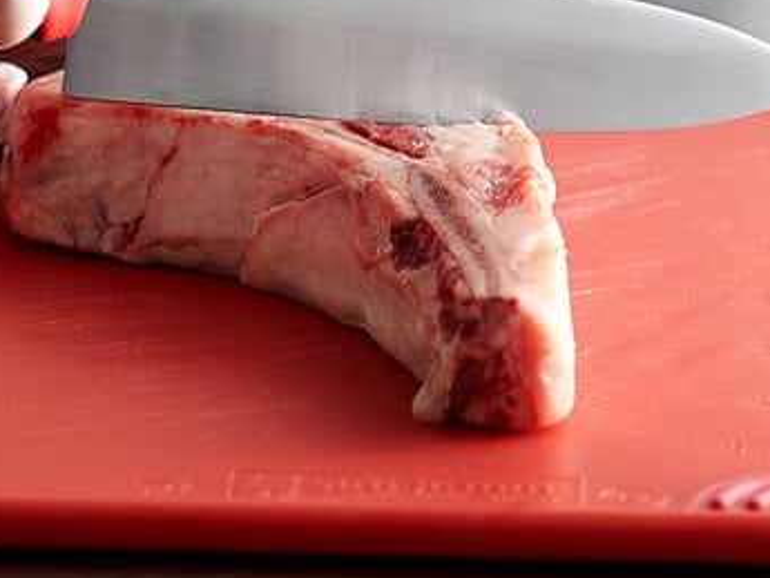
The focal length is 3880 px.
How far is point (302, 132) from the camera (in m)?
1.030
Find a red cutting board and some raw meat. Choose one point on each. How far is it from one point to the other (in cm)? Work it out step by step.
Red cutting board: at (300, 400), depth: about 97.2 cm
Raw meat: at (326, 230), depth: about 101.1 cm
Gap in the image plane: about 4.1 cm
Depth gap = 101.1 - 97.2 = 3.9 cm
Total distance = sqrt(gap in the image plane^2 + depth gap^2) = sqrt(4.1^2 + 3.9^2) = 5.7 cm
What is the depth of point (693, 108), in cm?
103.7
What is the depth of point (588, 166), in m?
1.106
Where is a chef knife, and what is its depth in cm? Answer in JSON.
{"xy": [349, 30], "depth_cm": 103.9}
